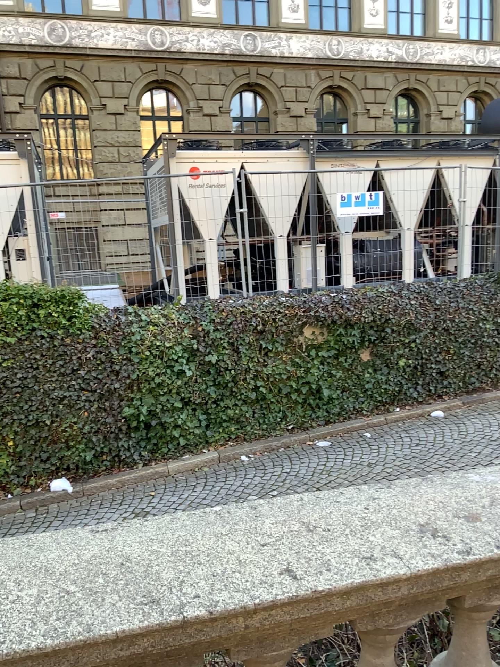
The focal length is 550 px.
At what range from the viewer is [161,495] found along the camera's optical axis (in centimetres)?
126

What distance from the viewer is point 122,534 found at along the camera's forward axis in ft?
3.45

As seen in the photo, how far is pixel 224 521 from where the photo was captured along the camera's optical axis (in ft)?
3.62

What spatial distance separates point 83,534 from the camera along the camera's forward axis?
1.05m

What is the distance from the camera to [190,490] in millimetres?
1285

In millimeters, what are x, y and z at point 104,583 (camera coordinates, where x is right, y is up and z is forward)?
(-237, -421, 903)

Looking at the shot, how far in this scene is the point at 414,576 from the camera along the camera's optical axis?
990mm

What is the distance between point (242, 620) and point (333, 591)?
16 cm

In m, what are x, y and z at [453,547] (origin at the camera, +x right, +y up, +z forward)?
(0.38, -0.41, 1.02)

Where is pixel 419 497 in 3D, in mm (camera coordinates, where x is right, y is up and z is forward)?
(370, -372, 1197)

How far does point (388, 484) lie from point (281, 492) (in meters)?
0.25

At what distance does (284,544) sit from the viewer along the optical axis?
1.02 metres

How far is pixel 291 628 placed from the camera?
101 cm

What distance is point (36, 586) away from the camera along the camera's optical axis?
0.89 meters
